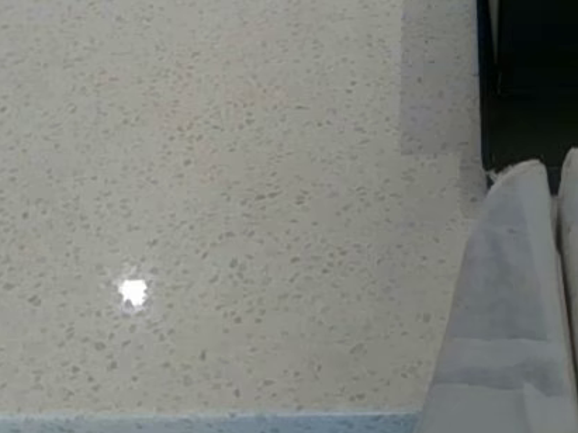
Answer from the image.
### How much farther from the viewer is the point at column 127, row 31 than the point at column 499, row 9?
approx. 0.126 meters

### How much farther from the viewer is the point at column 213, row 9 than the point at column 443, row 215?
approx. 0.152 meters

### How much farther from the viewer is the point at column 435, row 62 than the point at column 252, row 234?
approx. 0.083 meters

